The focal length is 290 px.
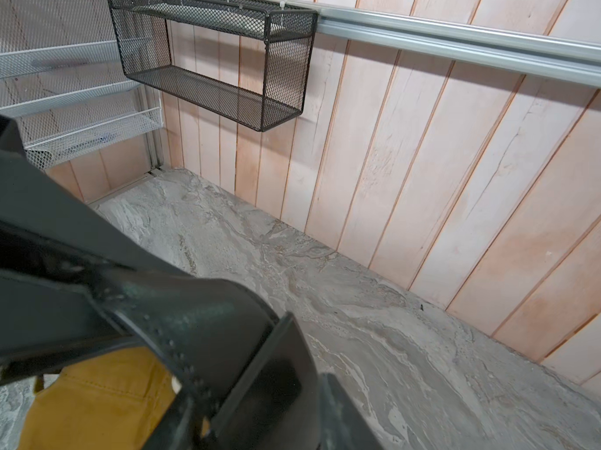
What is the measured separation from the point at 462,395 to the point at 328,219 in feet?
1.091

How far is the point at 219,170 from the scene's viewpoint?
71.9 cm

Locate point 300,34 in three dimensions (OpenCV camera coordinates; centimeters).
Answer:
(-0.3, -24.2, 40.2)

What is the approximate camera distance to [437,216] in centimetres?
49.6

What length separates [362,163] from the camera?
52.1 cm

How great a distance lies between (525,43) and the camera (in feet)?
1.110

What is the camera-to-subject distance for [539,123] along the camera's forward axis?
1.269 feet

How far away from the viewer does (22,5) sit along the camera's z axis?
1.404ft

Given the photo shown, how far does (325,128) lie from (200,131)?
334mm

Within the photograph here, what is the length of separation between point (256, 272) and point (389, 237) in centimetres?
25.2

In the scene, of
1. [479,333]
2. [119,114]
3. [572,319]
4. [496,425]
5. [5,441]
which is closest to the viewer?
[5,441]

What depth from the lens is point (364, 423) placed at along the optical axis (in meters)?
0.074

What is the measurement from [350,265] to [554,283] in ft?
0.944

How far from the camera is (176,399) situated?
0.252ft

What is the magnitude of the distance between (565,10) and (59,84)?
2.497 ft

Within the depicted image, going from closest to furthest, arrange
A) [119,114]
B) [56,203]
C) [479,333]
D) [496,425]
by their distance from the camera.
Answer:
[56,203], [496,425], [479,333], [119,114]

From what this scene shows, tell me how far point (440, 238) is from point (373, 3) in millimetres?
337

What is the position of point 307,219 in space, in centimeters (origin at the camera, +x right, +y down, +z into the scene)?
(1.0, -1.2, 63.8)

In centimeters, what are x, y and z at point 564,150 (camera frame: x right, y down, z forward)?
(30.3, -8.1, 38.6)

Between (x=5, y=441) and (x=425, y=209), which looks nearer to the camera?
(x=5, y=441)

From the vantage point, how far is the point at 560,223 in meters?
0.417

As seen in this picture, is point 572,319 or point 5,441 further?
point 572,319
